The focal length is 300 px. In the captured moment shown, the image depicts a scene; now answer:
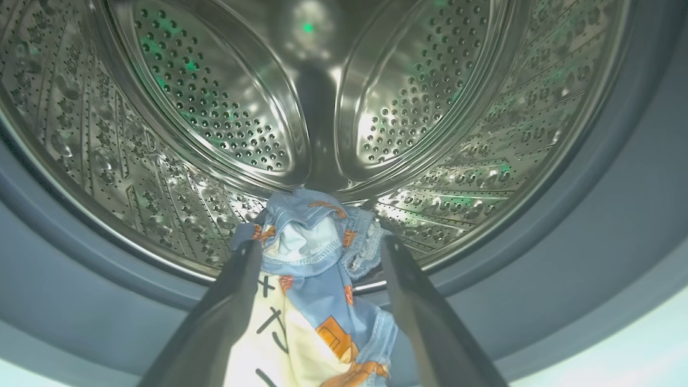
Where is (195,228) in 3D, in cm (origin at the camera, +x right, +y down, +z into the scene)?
(-18.7, 4.4, 36.7)

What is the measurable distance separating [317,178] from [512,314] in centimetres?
37.4

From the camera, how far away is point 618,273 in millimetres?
123

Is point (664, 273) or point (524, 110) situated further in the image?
point (524, 110)

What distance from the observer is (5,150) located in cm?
13.8

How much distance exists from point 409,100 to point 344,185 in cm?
16.2

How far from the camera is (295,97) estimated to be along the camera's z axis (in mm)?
424

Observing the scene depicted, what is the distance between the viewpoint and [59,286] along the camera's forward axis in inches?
5.46

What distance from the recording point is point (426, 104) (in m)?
0.454

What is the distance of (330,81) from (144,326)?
1.154 ft

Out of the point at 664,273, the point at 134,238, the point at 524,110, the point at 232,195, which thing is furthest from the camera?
the point at 232,195

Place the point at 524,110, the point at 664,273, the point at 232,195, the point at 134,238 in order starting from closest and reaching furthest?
the point at 664,273, the point at 134,238, the point at 524,110, the point at 232,195

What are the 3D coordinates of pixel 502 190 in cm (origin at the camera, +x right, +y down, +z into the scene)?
(17.5, -0.3, 34.0)

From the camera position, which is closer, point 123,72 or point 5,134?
point 5,134

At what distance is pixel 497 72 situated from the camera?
1.349 ft

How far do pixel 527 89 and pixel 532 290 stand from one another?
0.953ft

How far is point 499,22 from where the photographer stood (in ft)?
1.290

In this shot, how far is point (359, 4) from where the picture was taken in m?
0.363

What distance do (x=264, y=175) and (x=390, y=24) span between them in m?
0.279

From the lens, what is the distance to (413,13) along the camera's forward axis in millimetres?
384

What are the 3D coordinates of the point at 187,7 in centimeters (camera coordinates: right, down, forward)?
(-18.8, -22.4, 35.9)

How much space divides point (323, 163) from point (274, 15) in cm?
21.0

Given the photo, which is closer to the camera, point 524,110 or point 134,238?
point 134,238
